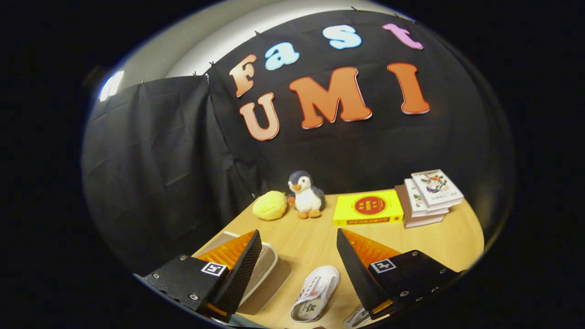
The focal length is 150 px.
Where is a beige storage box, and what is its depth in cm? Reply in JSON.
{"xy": [265, 269], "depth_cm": 26.3}
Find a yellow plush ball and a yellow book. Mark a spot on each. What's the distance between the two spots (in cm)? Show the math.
Yellow plush ball: at (270, 205), depth ≈ 63.6 cm
Yellow book: at (368, 208), depth ≈ 49.8 cm
Difference in the image plane ≈ 38.2 cm
Depth difference = 63.6 - 49.8 = 13.8 cm
Straight-line distance = √(difference in the image plane² + depth difference²) = √(38.2² + 13.8²) = 40.6 cm
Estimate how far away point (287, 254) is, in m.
0.43
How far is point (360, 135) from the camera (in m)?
0.63
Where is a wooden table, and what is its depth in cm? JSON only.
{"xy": [315, 237], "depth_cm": 47.9}
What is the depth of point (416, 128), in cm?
48.0
